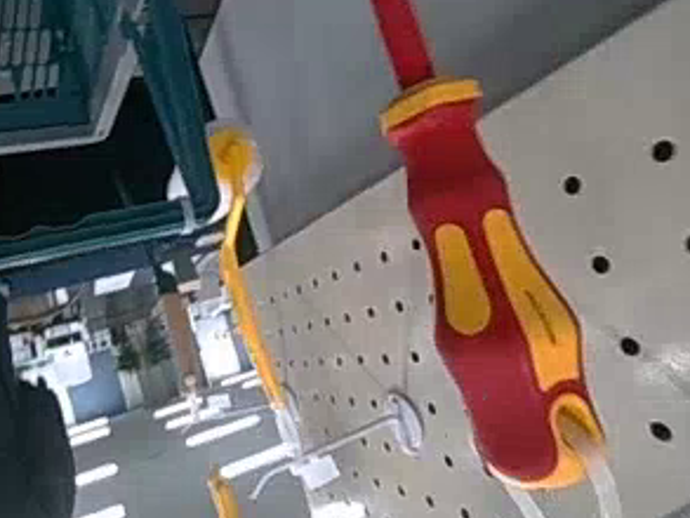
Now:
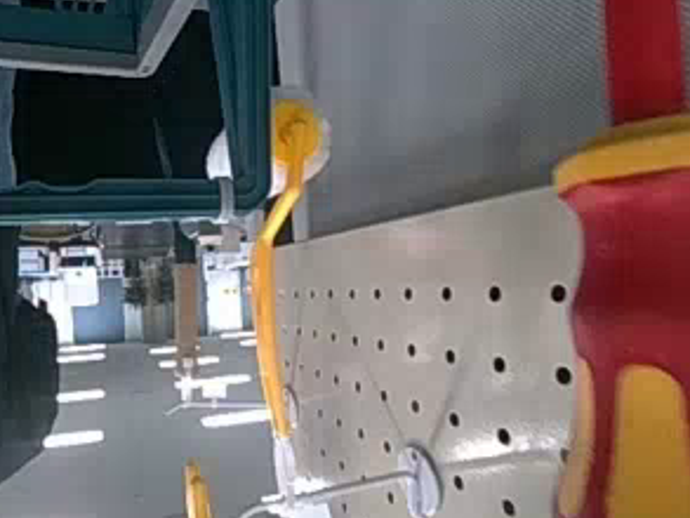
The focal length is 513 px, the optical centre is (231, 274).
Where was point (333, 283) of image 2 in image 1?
[298, 279]
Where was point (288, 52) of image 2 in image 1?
[219, 98]
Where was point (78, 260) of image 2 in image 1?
[64, 338]
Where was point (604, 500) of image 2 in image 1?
[444, 309]
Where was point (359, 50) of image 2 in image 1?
[276, 83]
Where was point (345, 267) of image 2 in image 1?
[304, 262]
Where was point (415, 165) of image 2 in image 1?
[341, 165]
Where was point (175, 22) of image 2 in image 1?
[118, 90]
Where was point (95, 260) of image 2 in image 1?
[81, 335]
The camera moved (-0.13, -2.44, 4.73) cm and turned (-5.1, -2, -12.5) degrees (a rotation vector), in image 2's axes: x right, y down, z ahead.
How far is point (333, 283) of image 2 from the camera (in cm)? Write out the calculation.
Match in image 1: (298, 279)
Lens distortion: small
With the camera's turn undone = (298, 279) rotated by (5.1, 2, 12.5) degrees = (319, 250)
Disparity in y = 250 - 283 = -33 px
Pixels from centre = 250 - 274 = -24 px
Depth = (focal length × move down - pixels from centre × move ahead) / disparity = (513 × (-2.44) - (-24) × 4.73) / (-33) = (-1251.72 - (-113.52)) / (-33) = -1138.2 / (-33) = 34.5 cm
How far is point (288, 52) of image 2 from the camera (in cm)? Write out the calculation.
Match in image 1: (219, 98)
Lens distortion: small
With the camera's turn undone = (219, 98) rotated by (5.1, 2, 12.5) degrees = (282, 49)
Disparity in x = 282 - 288 = -6 px, too small to triangulate
Depth ≈ 49.3 cm
